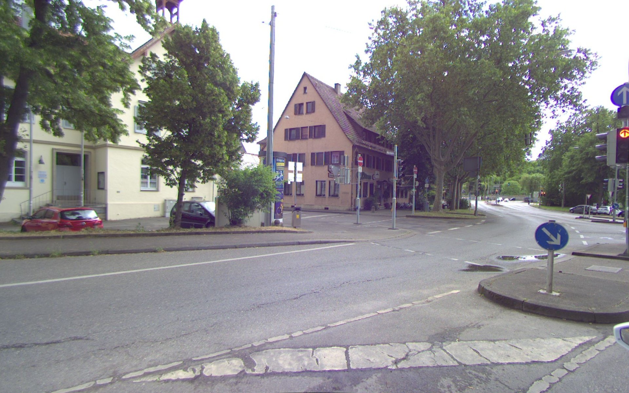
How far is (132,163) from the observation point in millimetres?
21417

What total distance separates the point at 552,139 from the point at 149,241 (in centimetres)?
8787

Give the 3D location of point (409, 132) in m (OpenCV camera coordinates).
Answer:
(9.55, -6.63, 33.37)

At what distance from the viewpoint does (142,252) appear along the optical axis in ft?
25.1

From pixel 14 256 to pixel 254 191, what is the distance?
6938mm

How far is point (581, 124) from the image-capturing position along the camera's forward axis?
71.8 metres

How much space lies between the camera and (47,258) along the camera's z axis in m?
6.78

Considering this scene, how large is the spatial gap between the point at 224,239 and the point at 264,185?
375 centimetres

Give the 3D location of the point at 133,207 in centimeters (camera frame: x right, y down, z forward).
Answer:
(-1221, 57, 2152)

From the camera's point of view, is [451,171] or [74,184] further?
[451,171]

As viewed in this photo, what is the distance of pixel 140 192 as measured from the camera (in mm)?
21830

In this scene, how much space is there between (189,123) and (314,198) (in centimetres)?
2372

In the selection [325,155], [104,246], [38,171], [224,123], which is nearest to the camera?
[104,246]

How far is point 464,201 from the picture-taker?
161 feet

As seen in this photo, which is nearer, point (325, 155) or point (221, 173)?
point (221, 173)

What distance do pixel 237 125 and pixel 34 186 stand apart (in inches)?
640

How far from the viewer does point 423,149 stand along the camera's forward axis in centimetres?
3448

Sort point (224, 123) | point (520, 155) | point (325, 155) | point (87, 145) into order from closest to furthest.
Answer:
point (224, 123), point (87, 145), point (325, 155), point (520, 155)

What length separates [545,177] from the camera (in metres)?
72.8

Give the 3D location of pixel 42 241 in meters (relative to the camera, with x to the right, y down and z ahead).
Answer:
(-6.69, 1.01, 7.87)

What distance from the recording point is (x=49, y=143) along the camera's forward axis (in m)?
20.0

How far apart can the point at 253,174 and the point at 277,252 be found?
444 centimetres

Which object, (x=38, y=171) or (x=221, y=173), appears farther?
(x=38, y=171)
